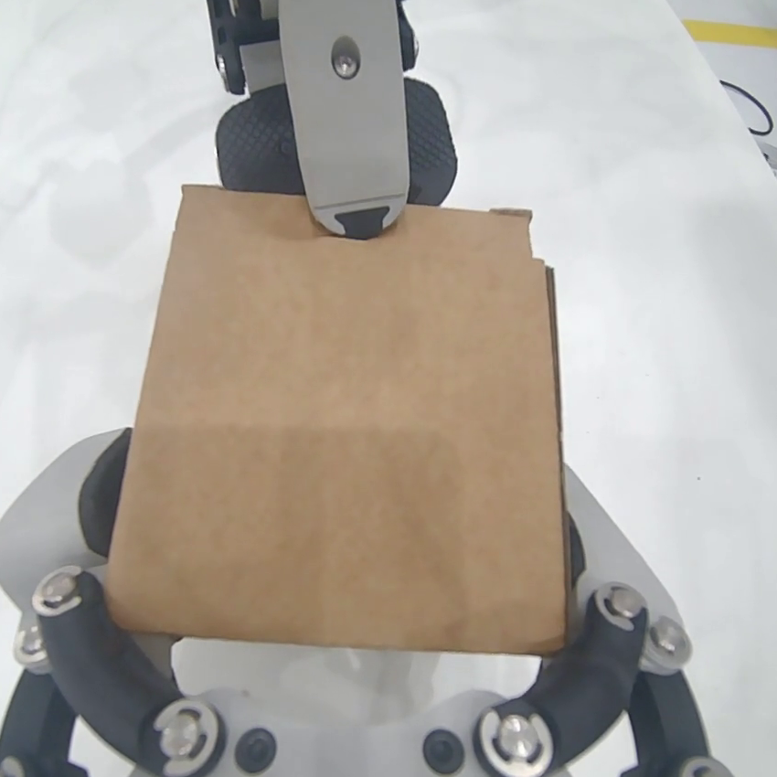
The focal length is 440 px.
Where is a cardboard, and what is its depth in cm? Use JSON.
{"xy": [343, 466], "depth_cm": 8.0}
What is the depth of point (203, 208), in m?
0.095
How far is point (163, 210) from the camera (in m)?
0.189
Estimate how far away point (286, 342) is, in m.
0.086
